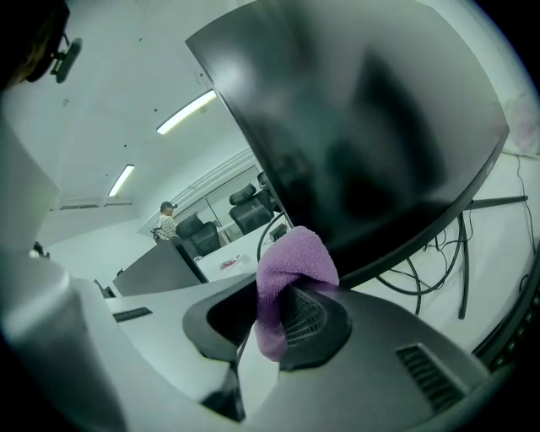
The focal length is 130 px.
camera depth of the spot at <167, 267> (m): 0.4
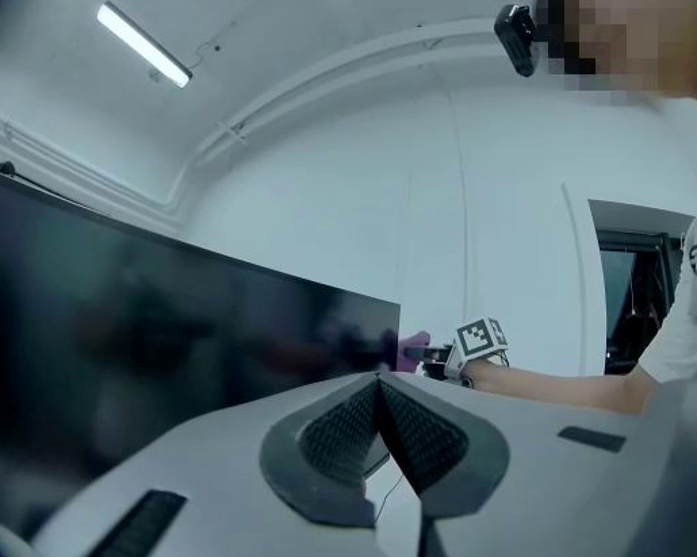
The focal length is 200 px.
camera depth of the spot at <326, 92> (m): 1.3
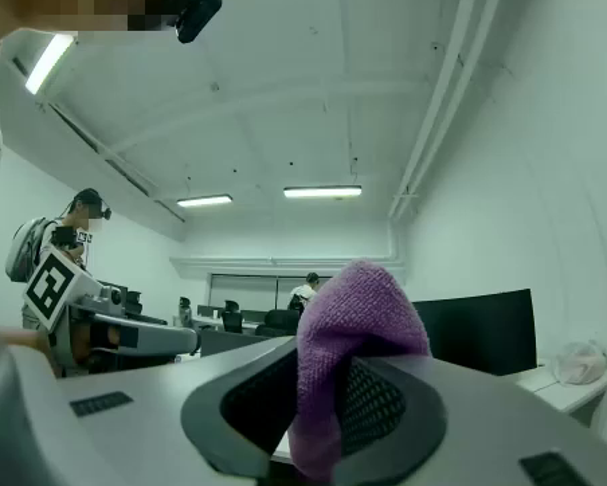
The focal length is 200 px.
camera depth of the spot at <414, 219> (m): 3.5
